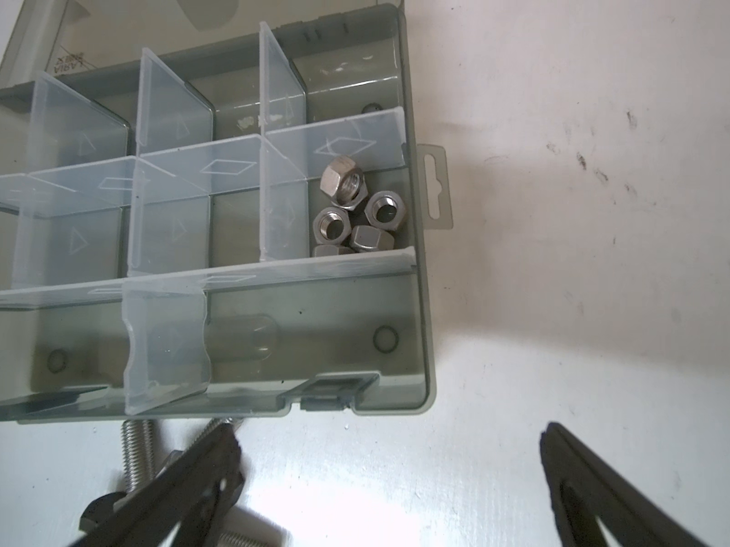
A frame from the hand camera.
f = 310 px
Tell me the distance from the viewpoint to point 470,276. (in mm) Leave out the unit. Answer: 182
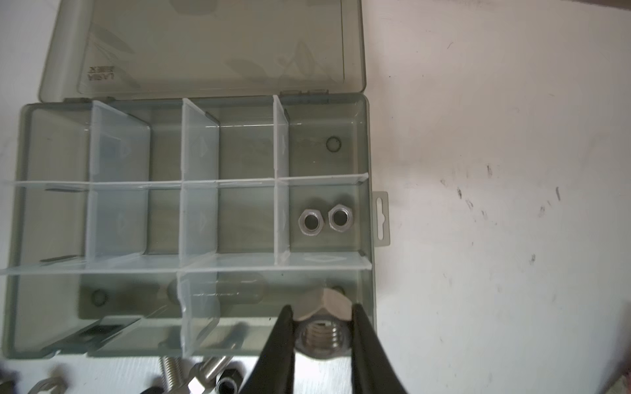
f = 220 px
Tell me the distance from the viewpoint to point 334,221. (in mm) Leave out the unit. Answer: 215
